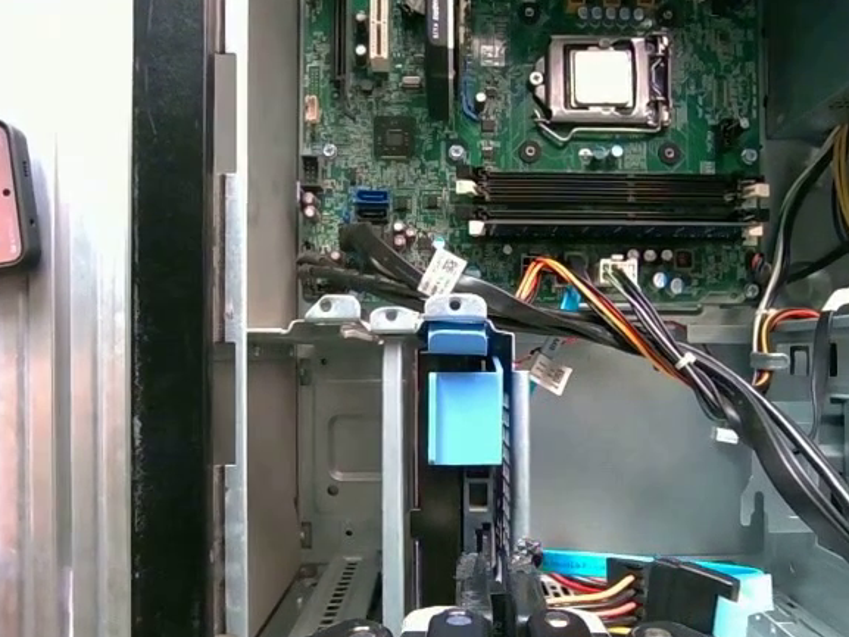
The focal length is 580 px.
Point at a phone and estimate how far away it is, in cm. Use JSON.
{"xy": [13, 219], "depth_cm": 30.0}
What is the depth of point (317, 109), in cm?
30.1
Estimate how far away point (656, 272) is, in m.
0.306
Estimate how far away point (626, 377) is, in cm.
32.5
